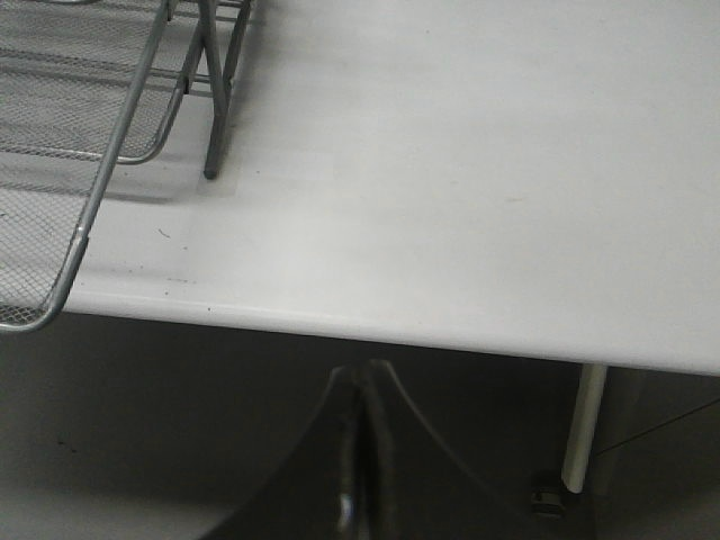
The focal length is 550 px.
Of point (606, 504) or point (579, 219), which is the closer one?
point (579, 219)

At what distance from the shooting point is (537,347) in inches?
15.28

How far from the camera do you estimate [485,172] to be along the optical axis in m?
0.461

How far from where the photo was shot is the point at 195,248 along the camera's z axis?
1.336ft

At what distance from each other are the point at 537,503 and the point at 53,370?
94.6 cm

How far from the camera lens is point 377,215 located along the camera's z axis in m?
0.433

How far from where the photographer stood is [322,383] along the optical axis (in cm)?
109.3

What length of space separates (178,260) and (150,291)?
0.030m

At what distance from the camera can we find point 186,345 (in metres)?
1.091

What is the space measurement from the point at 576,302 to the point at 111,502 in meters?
0.922

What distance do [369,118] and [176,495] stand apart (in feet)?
2.697

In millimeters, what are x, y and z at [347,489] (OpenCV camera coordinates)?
(-1, 29, 70)

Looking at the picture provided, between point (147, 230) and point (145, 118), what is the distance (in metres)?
0.094

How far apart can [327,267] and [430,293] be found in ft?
0.253

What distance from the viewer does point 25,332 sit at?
0.881 ft

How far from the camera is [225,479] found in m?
1.014

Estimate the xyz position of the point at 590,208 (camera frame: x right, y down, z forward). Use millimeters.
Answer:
(188, -39, 449)

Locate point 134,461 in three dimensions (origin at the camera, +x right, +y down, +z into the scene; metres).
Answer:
(-0.406, 0.374, 1.022)

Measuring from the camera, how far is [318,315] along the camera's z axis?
15.27 inches

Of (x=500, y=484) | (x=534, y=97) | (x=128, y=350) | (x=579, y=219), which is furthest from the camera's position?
(x=128, y=350)

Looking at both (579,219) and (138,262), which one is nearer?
(138,262)

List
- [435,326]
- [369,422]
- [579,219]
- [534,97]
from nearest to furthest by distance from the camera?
[369,422], [435,326], [579,219], [534,97]

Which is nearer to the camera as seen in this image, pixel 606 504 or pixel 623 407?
pixel 623 407
